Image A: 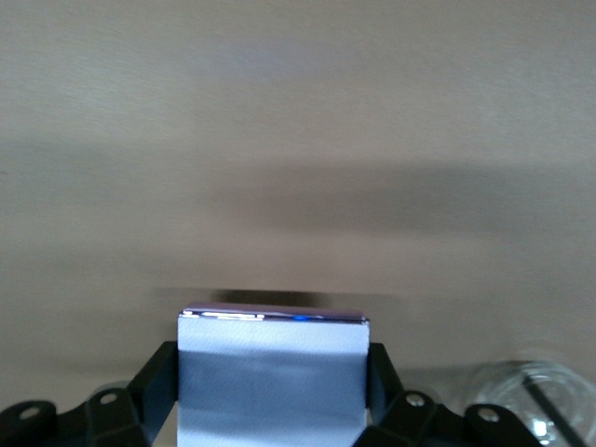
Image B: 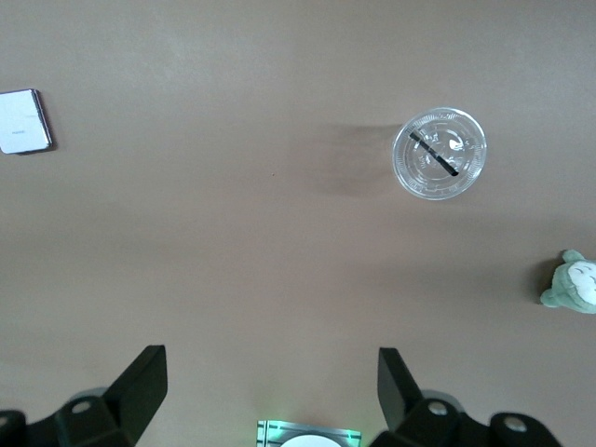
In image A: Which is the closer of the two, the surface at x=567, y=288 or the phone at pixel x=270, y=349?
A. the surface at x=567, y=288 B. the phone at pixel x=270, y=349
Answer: B
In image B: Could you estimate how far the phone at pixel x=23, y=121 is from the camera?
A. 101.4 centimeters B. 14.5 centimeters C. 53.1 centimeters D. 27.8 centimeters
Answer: C
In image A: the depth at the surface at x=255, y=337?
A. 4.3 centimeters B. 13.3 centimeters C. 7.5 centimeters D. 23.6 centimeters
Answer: B
